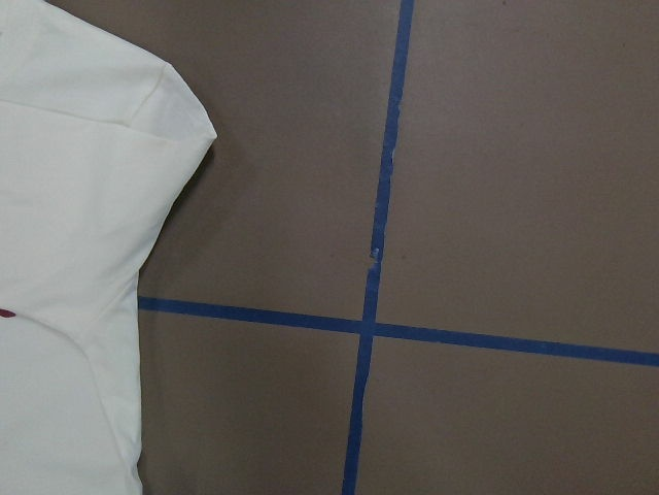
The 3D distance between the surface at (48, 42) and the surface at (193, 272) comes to 22 cm.
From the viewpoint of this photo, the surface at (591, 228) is 37 cm away.
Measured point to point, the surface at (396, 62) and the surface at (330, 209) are 13 cm apart.
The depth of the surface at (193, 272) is 37 cm.
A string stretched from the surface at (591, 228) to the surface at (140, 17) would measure 39 cm.
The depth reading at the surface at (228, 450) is 36 cm.
